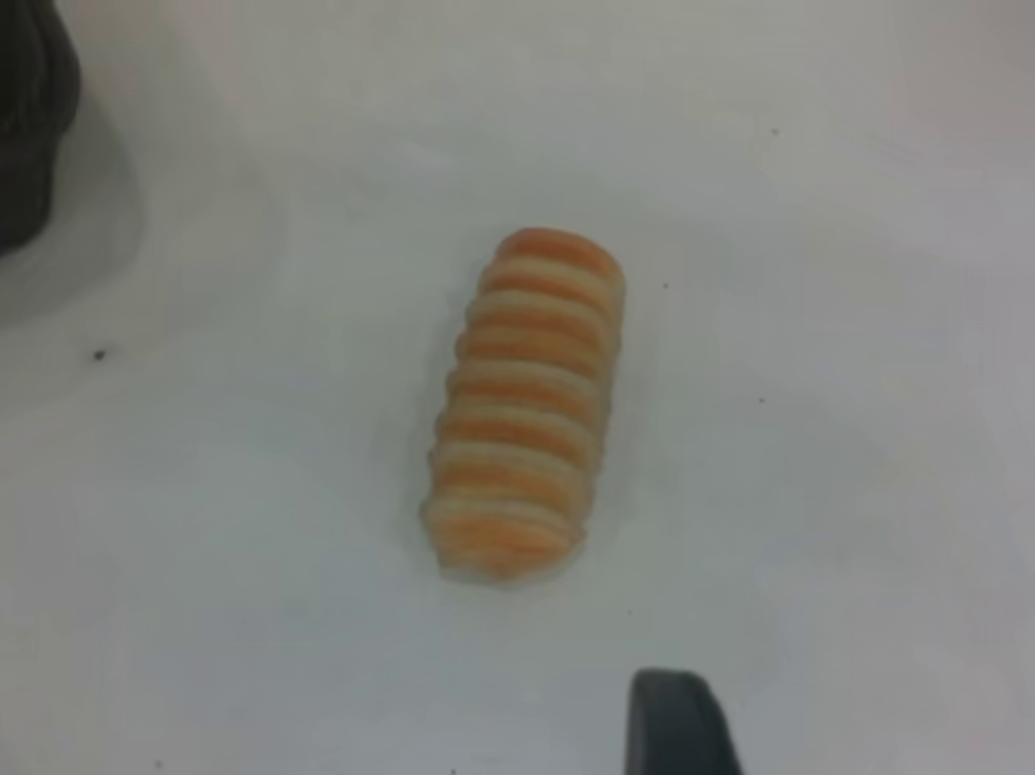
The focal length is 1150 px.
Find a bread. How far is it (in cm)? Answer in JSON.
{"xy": [523, 418], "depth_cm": 42.5}
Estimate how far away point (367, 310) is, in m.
0.497
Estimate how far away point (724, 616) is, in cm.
44.0
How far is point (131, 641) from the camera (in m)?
0.441
